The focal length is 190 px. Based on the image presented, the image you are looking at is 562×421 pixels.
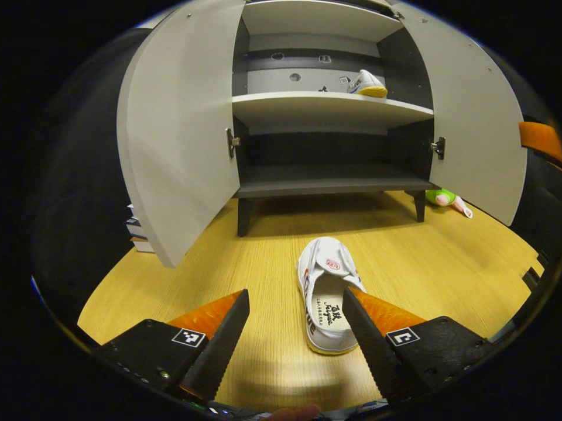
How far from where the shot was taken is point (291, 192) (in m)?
0.342

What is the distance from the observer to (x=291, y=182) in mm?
372

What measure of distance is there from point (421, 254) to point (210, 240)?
45.3 centimetres

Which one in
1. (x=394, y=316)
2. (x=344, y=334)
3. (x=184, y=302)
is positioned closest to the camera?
(x=394, y=316)

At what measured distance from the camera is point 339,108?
326 millimetres

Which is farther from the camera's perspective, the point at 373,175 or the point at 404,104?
the point at 373,175

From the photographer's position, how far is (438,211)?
422 mm

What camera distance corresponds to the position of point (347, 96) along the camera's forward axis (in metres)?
0.264

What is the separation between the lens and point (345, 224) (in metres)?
0.426

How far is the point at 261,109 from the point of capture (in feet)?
1.097

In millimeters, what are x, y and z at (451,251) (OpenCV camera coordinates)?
(355, 99, 261)

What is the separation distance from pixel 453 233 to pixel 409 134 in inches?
12.64

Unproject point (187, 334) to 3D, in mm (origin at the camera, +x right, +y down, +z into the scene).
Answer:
(-51, 72, 67)

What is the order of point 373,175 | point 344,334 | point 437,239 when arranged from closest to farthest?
point 344,334 → point 437,239 → point 373,175

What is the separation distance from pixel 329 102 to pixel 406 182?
0.847 feet

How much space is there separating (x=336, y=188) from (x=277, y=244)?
172 mm

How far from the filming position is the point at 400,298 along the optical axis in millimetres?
204

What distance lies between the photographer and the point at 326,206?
52.3cm

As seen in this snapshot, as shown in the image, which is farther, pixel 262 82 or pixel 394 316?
pixel 262 82

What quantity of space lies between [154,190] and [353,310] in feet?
0.617

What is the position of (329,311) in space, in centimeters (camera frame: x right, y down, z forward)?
(5.5, 13.9, 19.0)

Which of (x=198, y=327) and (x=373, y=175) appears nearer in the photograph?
(x=198, y=327)

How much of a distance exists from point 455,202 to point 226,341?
0.663 m
